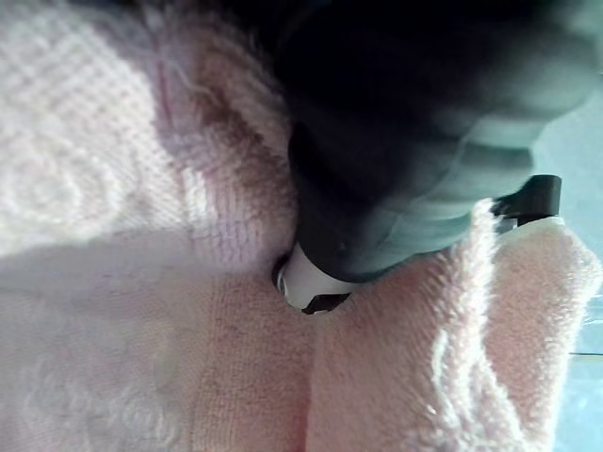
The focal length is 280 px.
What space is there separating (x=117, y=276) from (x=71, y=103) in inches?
2.42

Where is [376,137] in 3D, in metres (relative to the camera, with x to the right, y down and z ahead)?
(0.012, -0.018, 0.053)

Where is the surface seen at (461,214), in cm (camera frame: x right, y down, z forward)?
(3.6, -0.5, 6.8)

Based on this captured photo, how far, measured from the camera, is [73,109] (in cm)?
6.6

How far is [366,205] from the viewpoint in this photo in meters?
0.064

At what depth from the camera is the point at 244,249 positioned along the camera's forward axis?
0.097 m

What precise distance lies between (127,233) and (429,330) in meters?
0.096

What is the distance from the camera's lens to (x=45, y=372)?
105 millimetres

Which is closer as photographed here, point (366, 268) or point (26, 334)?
point (366, 268)

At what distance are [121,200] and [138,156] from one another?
0.047ft

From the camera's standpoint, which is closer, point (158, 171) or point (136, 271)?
point (158, 171)

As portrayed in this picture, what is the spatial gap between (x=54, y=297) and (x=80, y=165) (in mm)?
61

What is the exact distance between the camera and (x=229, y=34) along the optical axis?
0.060m

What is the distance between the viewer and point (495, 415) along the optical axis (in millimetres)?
84

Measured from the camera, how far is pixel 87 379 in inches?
4.27

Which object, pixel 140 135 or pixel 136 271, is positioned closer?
pixel 140 135

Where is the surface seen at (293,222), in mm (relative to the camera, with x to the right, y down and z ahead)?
(-5, -4, 94)

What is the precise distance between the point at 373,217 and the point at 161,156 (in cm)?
6.0

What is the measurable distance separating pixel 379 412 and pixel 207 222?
78 mm

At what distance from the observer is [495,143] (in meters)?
0.053

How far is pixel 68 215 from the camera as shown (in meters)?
0.081
